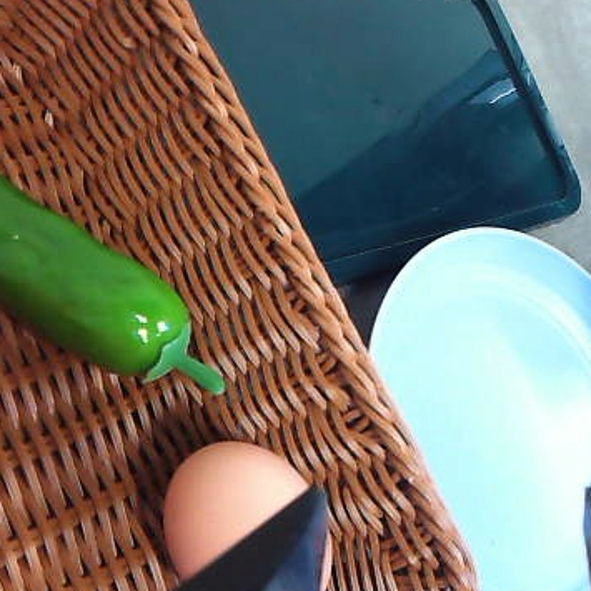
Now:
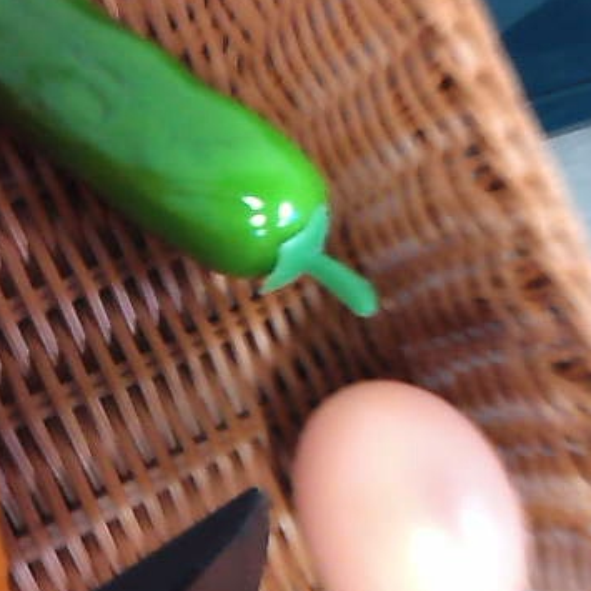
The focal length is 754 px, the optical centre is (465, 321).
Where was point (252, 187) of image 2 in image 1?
[141, 309]
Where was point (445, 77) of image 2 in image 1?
[271, 242]
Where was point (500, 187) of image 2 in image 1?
[309, 309]
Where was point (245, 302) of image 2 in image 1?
[119, 397]
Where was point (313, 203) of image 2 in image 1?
[182, 321]
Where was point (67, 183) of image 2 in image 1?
out of view
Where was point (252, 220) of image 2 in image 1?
[140, 331]
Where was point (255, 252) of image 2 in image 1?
[144, 352]
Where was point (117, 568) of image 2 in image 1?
out of view
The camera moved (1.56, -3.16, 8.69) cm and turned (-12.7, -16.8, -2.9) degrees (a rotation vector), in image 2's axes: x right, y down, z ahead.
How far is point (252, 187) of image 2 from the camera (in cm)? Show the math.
Match in image 1: (141, 309)
Lens distortion: small
With the camera's turn undone = (141, 309) rotated by (12.7, 16.8, 2.9) degrees = (380, 134)
Shift in x = 380 - 252 = 128 px
Pixels from centre = 380 - 465 = -85 px
Depth = (focal length * move right - pixels from centre * move ahead) / shift = (754 * 1.56 - (-85) * 8.69) / 128 = (1176.24 - (-738.65)) / 128 = 1914.89 / 128 = 15.0 cm
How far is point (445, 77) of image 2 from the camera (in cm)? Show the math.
Match in image 1: (271, 242)
Lens distortion: small
With the camera's turn undone = (271, 242) rotated by (12.7, 16.8, 2.9) degrees = (502, 66)
Shift in x = 502 - 445 = 57 px
Pixels from centre = 502 - 465 = 37 px
Depth = (focal length * move right - pixels from centre * move ahead) / shift = (754 * 1.56 - 37 * 8.69) / 57 = (1176.24 - 321.53) / 57 = 854.71 / 57 = 15.0 cm
